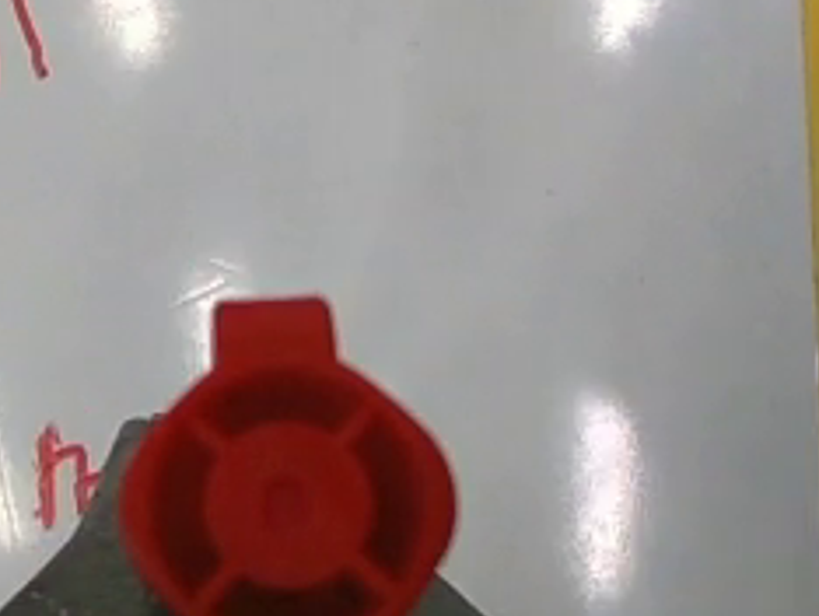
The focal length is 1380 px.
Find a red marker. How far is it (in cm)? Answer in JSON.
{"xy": [285, 537], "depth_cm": 6.6}
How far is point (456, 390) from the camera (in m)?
0.263
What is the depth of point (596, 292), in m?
0.253
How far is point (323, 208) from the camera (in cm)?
26.7
